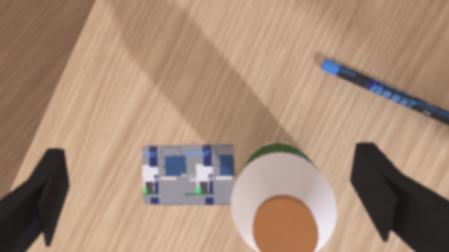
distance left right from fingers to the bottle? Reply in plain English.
Roughly 1.5 in right.
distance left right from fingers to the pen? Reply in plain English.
Roughly 6.9 in right.
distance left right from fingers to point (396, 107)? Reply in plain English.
Roughly 6.9 in right.
